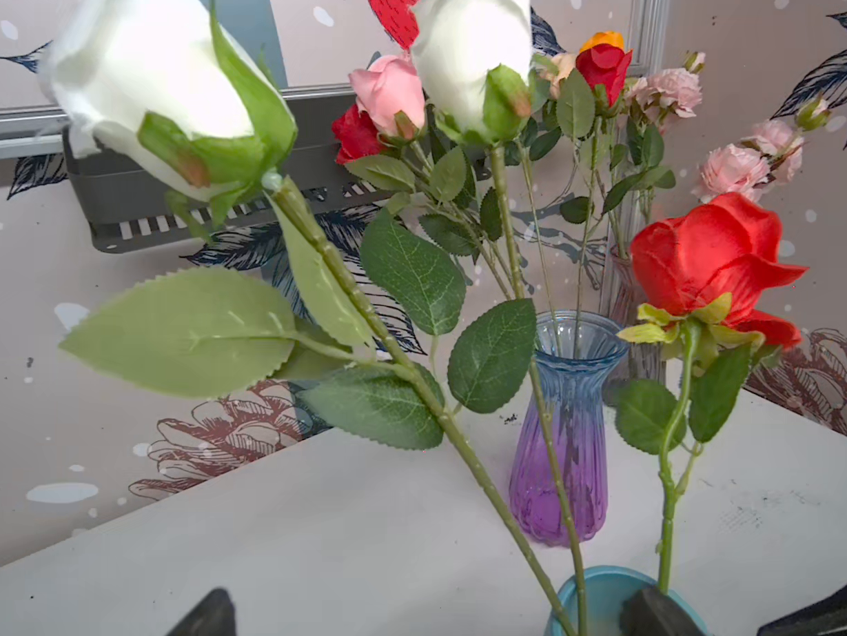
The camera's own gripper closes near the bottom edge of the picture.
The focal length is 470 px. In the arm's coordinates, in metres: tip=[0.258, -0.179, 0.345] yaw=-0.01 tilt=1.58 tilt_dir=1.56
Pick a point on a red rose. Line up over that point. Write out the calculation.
Red rose: pixel (715, 254)
Going straight down, the gripper lands: below the picture
Offset right in the picture ~ 0.132 m
Offset up in the picture ~ 0.138 m
Picture right, in the arm's axes = (cos(yaw), sin(yaw)) = (cos(-0.01), sin(-0.01)) = (1.000, -0.010)
Picture up, in the arm's axes = (-sin(yaw), cos(yaw)) = (0.010, 1.000)
Move = offset right * picture right + offset up * picture up = 0.132 * (1.000, -0.010) + 0.138 * (0.010, 1.000) = (0.133, 0.137) m
New position = tip + move = (0.258, -0.179) + (0.133, 0.137) = (0.391, -0.042) m
Distance to move = sqrt(0.133**2 + 0.137**2) = 0.191 m
Lined up already (within 0.02 m)? 0.191 >= 0.02, so no
